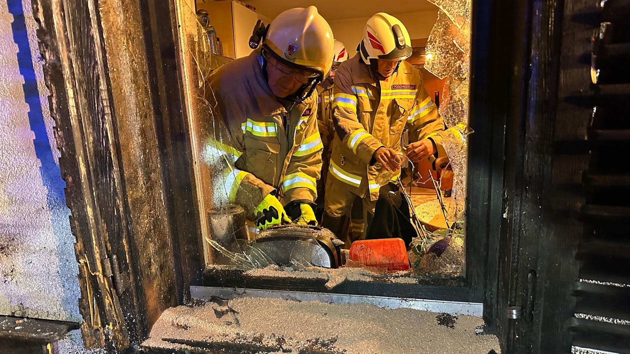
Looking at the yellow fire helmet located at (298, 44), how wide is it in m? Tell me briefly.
The yellow fire helmet located at (298, 44): about 0.29 m.
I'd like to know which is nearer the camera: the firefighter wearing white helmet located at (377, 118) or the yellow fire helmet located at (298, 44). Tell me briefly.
The yellow fire helmet, by the look of it.
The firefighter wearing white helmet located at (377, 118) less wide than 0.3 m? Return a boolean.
false
